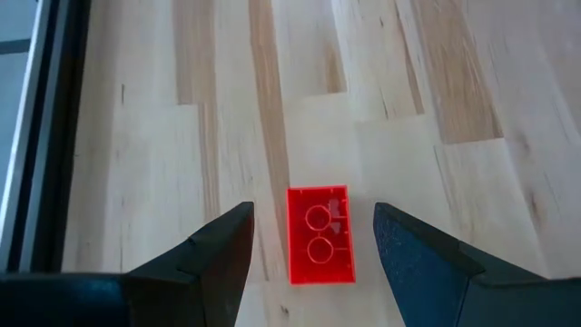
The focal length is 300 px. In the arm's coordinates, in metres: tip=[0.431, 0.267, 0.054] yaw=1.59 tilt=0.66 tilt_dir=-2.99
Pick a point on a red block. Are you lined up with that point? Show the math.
Red block: pixel (321, 262)
Going straight down, the gripper lands at: (320, 229)
Gap right in the image ≈ 0.000 m
Gap up in the image ≈ -0.017 m
Image right, in the arm's axes = (cos(yaw), sin(yaw)) = (cos(1.59), sin(1.59)) = (-0.019, 1.000)
Image up, in the arm's axes = (-sin(yaw), cos(yaw)) = (-1.000, -0.019)
Move = gap right × image right + gap up × image up = 0.000 × (-0.019, 1.000) + (-0.017) × (-1.000, -0.019) = (0.017, 0.000) m
New position = tip + move = (0.431, 0.267) + (0.017, 0.000) = (0.448, 0.267) m
Length of the move = √(0.017² + 0.000²) = 0.017 m
Lined up (within 0.02 m)? 0.017 < 0.02, so yes
